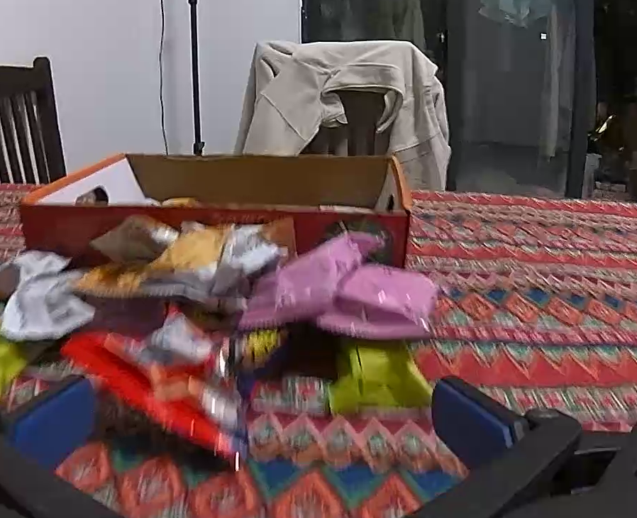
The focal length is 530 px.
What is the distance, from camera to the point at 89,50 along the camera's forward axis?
4.362 ft

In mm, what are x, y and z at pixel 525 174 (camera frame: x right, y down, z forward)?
(928, -371, 2200)

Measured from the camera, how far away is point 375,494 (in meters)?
0.210

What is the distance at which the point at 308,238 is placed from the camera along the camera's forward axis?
0.380 meters

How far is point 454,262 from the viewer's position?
0.463 meters

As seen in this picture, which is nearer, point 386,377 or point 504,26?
point 386,377

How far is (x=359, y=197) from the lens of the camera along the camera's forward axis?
58.7cm

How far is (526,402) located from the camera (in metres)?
0.270

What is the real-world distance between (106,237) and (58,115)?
1.103 metres

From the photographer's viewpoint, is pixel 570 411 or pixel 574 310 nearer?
pixel 570 411

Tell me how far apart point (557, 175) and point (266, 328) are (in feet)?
7.114

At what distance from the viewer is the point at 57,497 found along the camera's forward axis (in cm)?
6.0

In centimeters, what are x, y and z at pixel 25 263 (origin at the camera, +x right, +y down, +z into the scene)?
(-22.3, 0.4, 36.0)

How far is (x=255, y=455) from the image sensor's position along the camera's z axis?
233mm

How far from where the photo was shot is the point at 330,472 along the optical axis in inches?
8.78

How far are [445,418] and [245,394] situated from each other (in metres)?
0.149

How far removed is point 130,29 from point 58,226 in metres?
1.411

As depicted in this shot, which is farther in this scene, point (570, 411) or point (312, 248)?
point (312, 248)

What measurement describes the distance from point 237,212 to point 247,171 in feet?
0.731

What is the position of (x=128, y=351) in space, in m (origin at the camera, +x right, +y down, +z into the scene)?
(-0.089, 0.044, 0.236)

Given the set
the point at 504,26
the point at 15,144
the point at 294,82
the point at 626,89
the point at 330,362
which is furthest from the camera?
the point at 626,89

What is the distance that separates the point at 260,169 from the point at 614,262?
0.395 m

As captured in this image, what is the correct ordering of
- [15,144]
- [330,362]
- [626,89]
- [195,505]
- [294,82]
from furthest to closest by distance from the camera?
[626,89]
[294,82]
[15,144]
[330,362]
[195,505]
